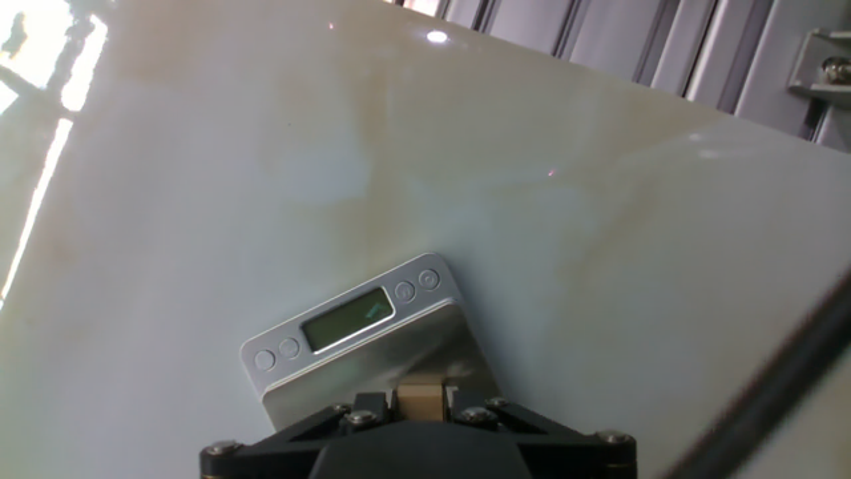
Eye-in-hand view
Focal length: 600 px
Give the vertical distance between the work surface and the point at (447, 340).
The point at (447, 340) is 0.6 inches above the work surface.

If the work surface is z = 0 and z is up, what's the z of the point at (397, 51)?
Measured up from the work surface, the point at (397, 51) is at 0.0 inches.

